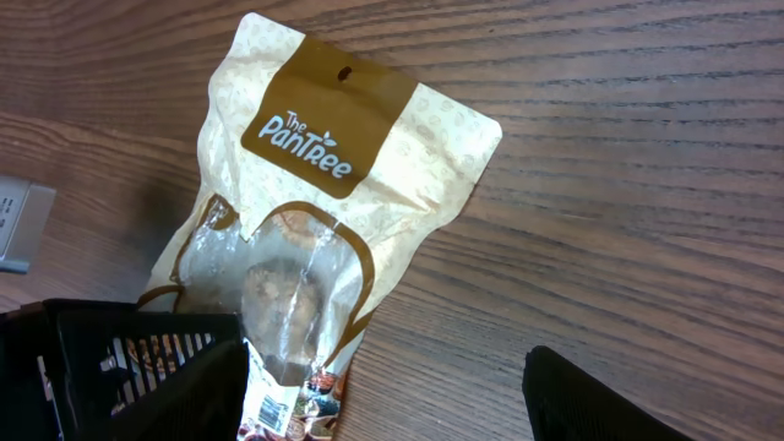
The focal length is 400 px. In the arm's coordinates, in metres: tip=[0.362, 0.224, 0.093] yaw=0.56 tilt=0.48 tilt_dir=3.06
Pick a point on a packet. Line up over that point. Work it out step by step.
Packet: at (344, 153)
Going straight down, the gripper lands at: (472, 265)
Error right in the image ≈ -0.057 m
Error up in the image ≈ 0.051 m
Image right, in the arm's axes = (cos(yaw), sin(yaw)) = (cos(0.56), sin(0.56)) = (0.847, 0.531)
Image up, in the arm's axes = (-sin(yaw), cos(yaw)) = (-0.531, 0.847)
Move = error right * image right + error up * image up = -0.057 * (0.847, 0.531) + 0.051 * (-0.531, 0.847) = (-0.075, 0.013) m
Goal = tip + move = (0.362, 0.224) + (-0.075, 0.013) = (0.287, 0.237) m
Distance to move = sqrt((-0.075)^2 + 0.013^2) = 0.076 m
Lined up already (within 0.02 m)? 0.076 >= 0.02, so no
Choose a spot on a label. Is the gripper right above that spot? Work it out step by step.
Label: at (336, 97)
Going straight down, the gripper lands at: (472, 265)
Error right in the image ≈ -0.063 m
Error up in the image ≈ 0.078 m
Image right, in the arm's axes = (cos(yaw), sin(yaw)) = (cos(0.56), sin(0.56)) = (0.847, 0.531)
Image up, in the arm's axes = (-sin(yaw), cos(yaw)) = (-0.531, 0.847)
Move = error right * image right + error up * image up = -0.063 * (0.847, 0.531) + 0.078 * (-0.531, 0.847) = (-0.095, 0.033) m
Goal = tip + move = (0.362, 0.224) + (-0.095, 0.033) = (0.267, 0.257) m
Distance to move = sqrt((-0.095)^2 + 0.033^2) = 0.101 m
Lined up (within 0.02 m)? 0.101 >= 0.02, so no
